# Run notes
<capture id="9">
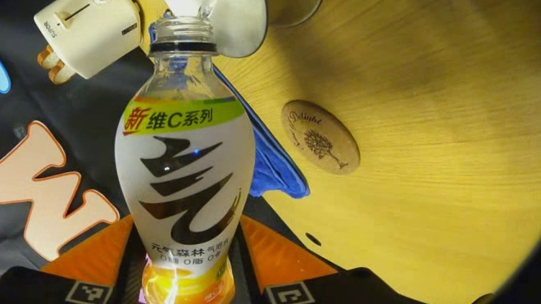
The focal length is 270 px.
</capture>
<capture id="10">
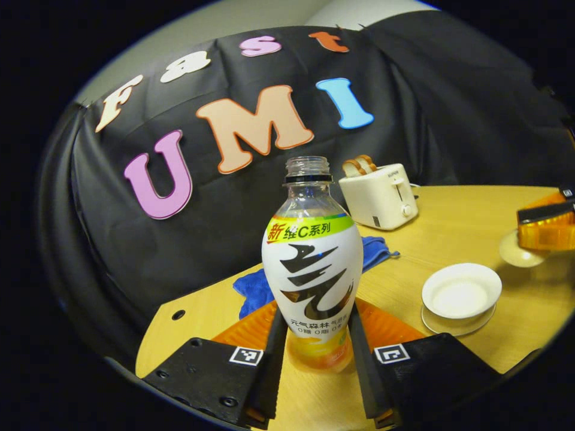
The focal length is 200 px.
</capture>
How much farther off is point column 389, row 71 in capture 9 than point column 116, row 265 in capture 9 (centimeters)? 7.2
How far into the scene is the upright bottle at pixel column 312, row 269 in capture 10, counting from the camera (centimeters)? 7.6
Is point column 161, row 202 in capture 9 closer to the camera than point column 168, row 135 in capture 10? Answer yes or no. Yes.
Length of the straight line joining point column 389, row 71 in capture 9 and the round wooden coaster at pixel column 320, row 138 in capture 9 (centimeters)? 12.8
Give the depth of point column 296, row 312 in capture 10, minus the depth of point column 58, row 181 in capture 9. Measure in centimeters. -40.9
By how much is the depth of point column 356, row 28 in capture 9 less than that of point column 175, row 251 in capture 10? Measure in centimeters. 45.9
